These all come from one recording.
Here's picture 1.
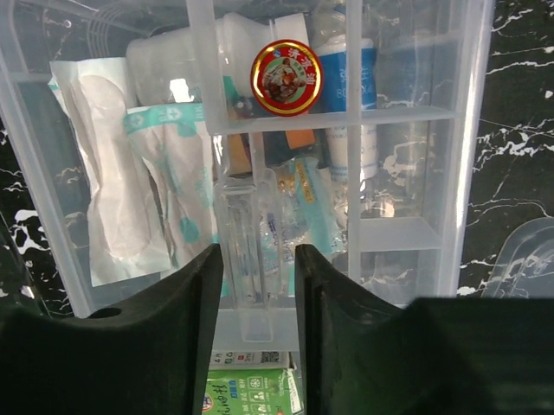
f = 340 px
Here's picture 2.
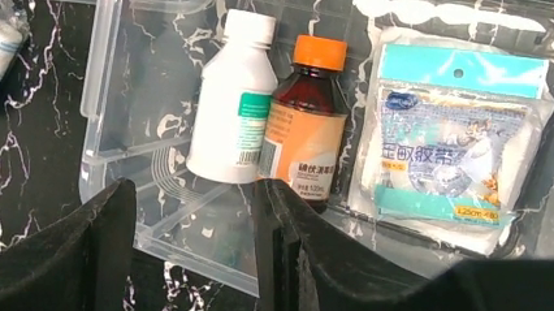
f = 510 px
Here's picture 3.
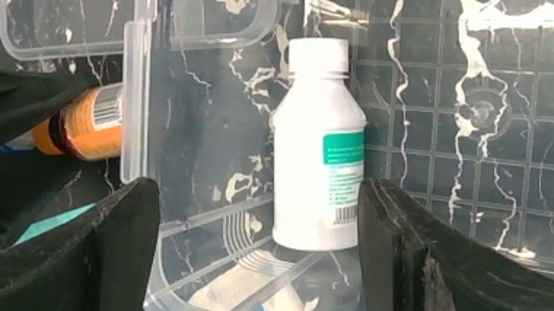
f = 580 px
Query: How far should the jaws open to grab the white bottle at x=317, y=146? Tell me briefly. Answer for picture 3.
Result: A grasp on the white bottle at x=317, y=146 requires a jaw opening of about 43 mm.
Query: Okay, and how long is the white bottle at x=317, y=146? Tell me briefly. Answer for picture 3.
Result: At full length, the white bottle at x=317, y=146 measures close to 100 mm.
